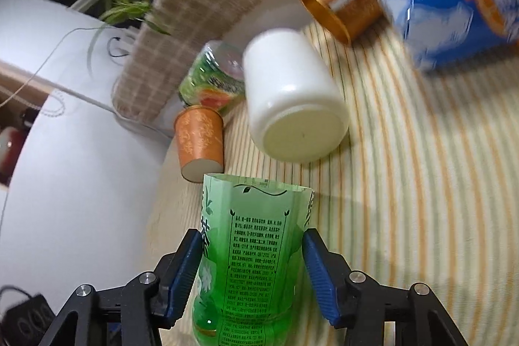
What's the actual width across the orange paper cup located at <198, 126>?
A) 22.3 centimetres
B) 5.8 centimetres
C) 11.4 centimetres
B) 5.8 centimetres

